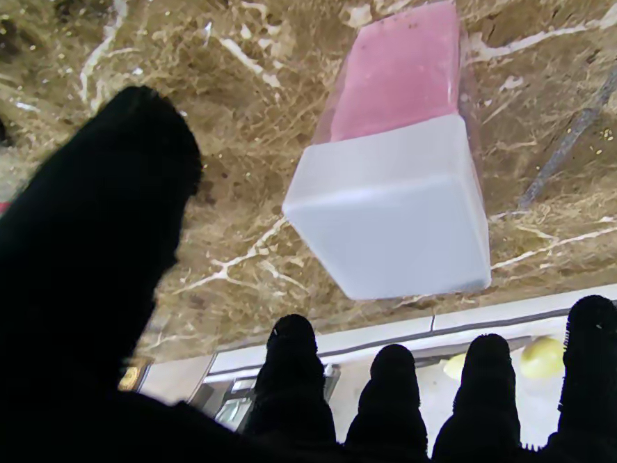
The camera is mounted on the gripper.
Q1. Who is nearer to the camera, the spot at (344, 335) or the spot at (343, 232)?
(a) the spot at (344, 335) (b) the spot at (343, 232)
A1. b

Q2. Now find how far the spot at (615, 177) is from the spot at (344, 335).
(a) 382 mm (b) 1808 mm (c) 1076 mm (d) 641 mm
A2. a

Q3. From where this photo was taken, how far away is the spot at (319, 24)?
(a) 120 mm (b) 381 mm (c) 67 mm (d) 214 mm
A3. d

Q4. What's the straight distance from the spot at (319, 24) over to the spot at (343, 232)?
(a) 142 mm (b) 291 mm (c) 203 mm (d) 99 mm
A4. a

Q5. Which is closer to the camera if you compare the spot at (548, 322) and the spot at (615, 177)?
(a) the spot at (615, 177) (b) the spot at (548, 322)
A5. a

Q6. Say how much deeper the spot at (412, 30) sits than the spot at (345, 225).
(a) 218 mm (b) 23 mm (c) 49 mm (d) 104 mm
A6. c

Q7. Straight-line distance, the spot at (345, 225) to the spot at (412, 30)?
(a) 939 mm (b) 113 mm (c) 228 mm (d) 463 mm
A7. b

